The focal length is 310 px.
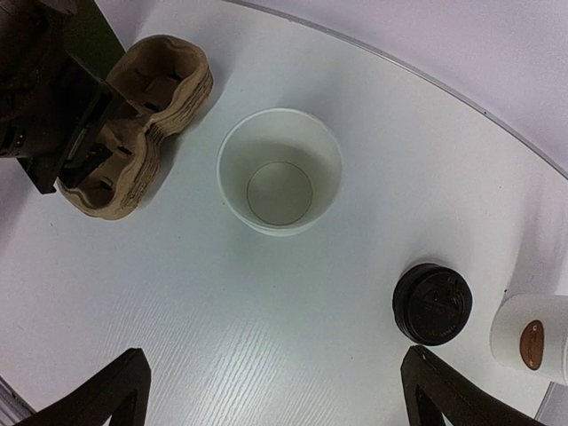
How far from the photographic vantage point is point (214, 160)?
1.168 ft

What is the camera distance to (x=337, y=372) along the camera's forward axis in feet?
1.016

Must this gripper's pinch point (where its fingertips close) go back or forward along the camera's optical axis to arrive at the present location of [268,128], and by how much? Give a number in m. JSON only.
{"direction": "forward", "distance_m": 0.133}

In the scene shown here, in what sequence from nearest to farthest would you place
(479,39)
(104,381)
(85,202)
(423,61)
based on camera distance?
(104,381), (85,202), (479,39), (423,61)

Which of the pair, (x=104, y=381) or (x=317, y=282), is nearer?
(x=104, y=381)

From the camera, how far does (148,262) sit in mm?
331

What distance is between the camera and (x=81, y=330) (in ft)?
1.023

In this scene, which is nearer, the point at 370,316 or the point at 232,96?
the point at 370,316

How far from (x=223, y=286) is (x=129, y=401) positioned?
0.818ft

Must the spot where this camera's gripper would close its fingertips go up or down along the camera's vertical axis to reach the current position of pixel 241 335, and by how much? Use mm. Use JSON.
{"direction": "down", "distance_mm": 82}

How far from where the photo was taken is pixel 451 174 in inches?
14.09

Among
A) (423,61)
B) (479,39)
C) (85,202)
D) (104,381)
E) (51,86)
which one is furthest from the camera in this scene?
(423,61)

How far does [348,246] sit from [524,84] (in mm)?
351

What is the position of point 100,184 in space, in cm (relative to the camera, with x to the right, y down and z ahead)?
(-20.0, -3.4, 30.6)

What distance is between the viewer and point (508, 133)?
14.70 inches

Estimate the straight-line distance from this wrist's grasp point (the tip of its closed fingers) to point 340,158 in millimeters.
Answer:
150

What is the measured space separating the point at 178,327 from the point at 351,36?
475 millimetres

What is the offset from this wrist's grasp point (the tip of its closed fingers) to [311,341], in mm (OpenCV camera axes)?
(38, 89, 224)

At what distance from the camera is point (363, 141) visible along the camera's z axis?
1.193ft

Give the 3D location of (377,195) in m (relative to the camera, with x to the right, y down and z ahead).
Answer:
(0.119, -0.021, 0.350)

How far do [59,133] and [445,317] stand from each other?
1.283 feet

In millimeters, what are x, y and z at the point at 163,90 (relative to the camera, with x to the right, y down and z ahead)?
(-136, -148, 329)

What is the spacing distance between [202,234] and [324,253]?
0.454ft

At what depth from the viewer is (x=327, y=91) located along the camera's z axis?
37.7cm

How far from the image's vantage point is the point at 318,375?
0.309 metres

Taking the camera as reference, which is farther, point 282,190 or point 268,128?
point 282,190

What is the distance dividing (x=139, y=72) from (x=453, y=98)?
428mm
